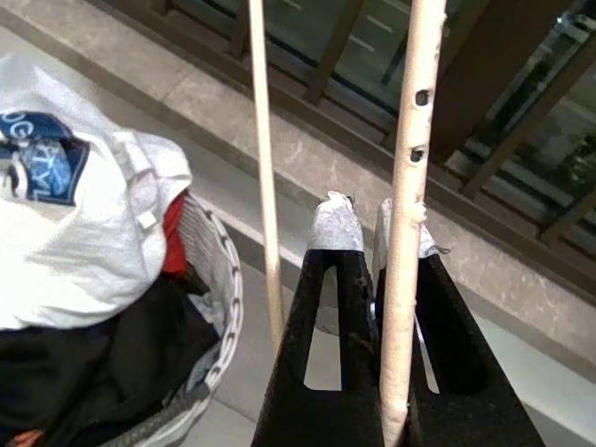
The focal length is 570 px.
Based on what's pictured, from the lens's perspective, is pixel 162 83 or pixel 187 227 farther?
pixel 162 83

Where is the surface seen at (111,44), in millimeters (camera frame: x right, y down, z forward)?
(-260, -249, 818)

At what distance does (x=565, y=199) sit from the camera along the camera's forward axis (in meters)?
0.755

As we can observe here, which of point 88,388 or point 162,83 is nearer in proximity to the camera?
point 88,388

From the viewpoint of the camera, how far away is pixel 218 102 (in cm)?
81.4

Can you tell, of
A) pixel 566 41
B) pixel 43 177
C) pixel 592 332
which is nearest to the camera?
pixel 43 177

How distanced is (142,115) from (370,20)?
1.165 ft

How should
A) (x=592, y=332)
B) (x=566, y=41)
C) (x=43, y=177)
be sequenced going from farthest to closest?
(x=592, y=332)
(x=566, y=41)
(x=43, y=177)

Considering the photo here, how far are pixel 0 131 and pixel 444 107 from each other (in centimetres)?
50.8

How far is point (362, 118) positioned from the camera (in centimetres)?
80.5

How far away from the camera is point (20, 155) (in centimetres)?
47.3

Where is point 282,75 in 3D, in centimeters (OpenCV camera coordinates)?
(-2.2, -20.6, 80.9)

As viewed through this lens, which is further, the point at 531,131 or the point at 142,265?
the point at 531,131

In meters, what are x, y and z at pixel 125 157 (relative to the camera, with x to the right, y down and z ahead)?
(-0.161, -0.062, 0.548)

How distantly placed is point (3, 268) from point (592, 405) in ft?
2.633

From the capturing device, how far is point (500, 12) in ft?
1.999

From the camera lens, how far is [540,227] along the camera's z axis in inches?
30.58

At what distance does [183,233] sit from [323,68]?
0.281 m

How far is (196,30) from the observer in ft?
2.657

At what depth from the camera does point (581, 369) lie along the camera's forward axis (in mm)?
768

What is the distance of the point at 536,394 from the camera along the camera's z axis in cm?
89.6

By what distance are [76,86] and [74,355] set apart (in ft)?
1.535

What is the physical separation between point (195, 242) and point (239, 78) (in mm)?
263
